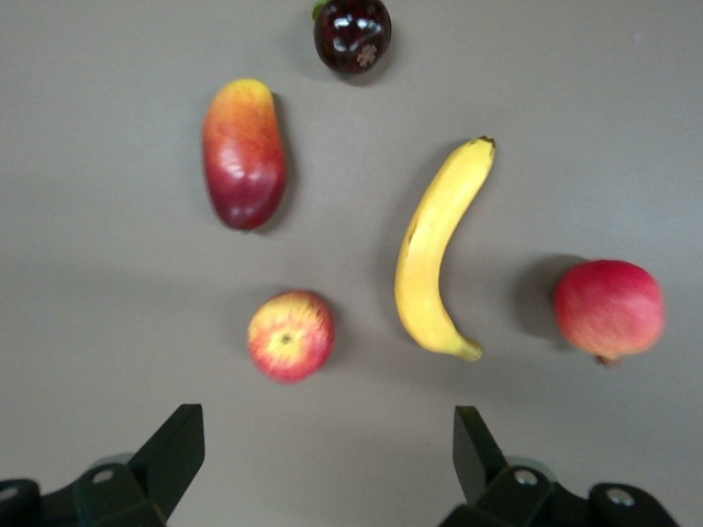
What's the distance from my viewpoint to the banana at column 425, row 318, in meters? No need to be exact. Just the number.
0.36
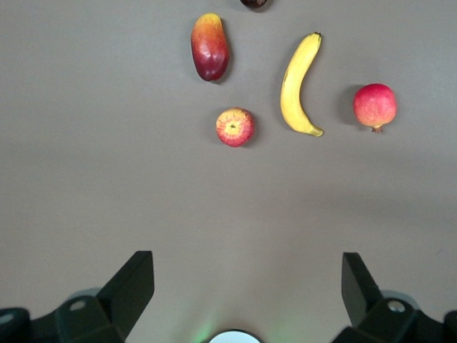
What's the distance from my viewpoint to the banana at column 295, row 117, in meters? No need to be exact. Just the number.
0.60
